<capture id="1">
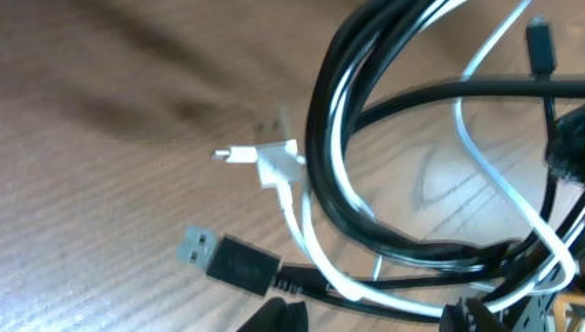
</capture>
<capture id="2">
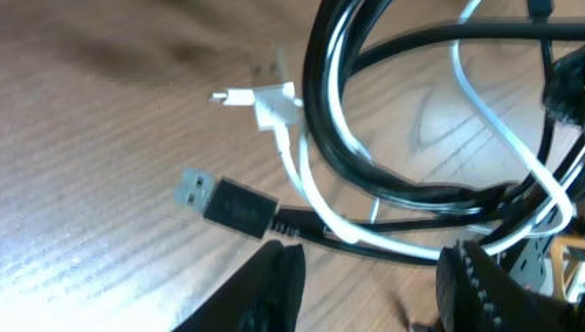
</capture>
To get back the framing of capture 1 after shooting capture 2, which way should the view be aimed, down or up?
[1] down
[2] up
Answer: [2]
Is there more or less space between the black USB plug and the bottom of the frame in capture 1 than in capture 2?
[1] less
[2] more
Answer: [1]
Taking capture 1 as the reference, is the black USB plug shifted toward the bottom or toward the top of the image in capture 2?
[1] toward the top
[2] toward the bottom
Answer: [1]
